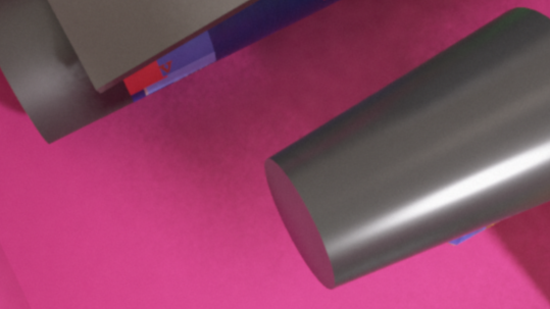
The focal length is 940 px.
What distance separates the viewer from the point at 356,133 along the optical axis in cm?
30.8

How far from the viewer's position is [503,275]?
425 mm

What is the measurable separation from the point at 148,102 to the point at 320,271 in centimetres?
15.8

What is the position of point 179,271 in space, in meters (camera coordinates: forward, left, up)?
(0.425, 0.043, -0.052)

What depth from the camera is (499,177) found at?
307 mm

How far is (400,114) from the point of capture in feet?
1.01

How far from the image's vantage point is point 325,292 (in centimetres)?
42.3

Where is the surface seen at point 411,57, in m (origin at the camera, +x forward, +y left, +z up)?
(0.451, -0.066, 0.047)

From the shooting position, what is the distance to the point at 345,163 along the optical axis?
30.2cm

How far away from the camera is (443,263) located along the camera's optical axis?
42.6 centimetres

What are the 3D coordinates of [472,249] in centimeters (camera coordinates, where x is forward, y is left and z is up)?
(42.8, -9.0, -4.3)

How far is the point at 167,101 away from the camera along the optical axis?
0.45 metres

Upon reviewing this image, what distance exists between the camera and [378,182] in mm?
300

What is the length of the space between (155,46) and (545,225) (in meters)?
0.20
